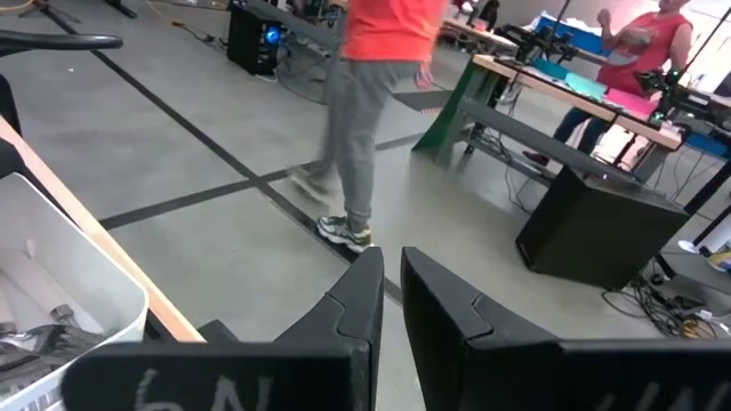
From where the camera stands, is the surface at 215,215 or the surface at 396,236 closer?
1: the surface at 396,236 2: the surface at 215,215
2: the surface at 215,215
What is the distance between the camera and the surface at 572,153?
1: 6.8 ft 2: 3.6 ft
1: 6.8 ft
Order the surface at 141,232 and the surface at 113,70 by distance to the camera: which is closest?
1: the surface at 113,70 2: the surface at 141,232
2: the surface at 141,232
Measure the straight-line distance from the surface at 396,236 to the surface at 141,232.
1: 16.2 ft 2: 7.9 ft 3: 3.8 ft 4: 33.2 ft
3: 3.8 ft
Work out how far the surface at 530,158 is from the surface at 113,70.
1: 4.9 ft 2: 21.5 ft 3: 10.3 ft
3: 10.3 ft
